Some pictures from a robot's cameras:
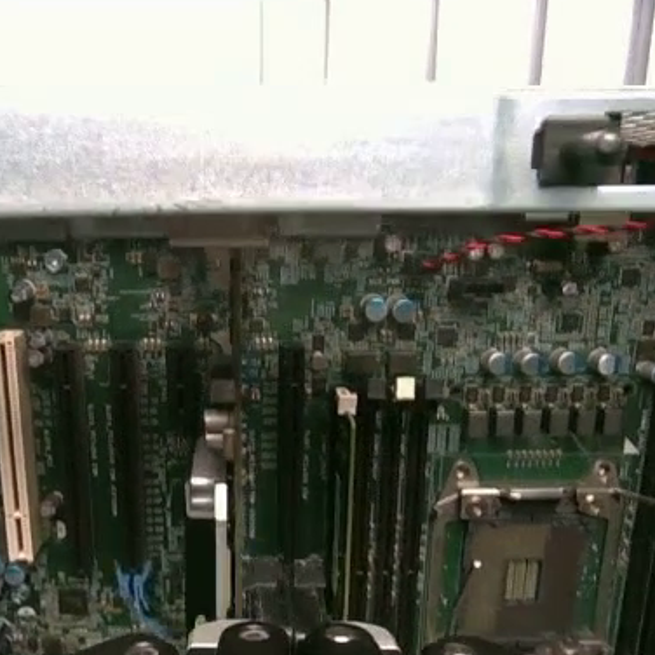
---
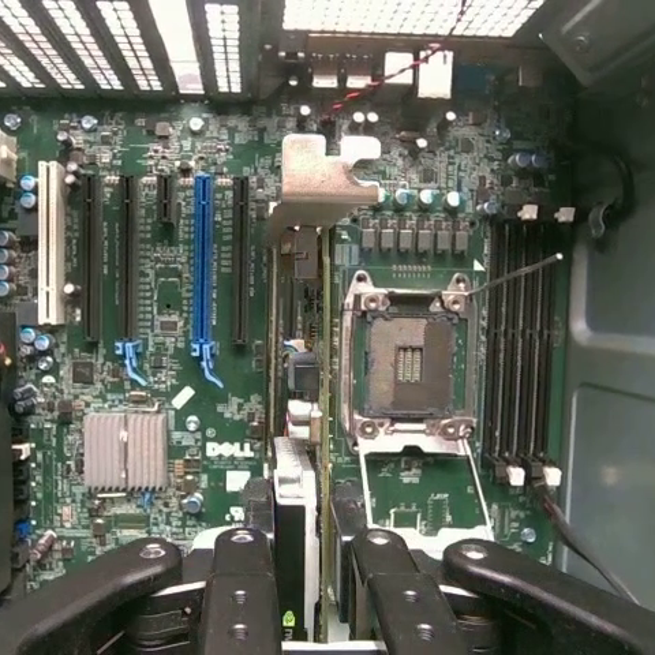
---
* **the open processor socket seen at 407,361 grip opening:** 7.6 centimeters
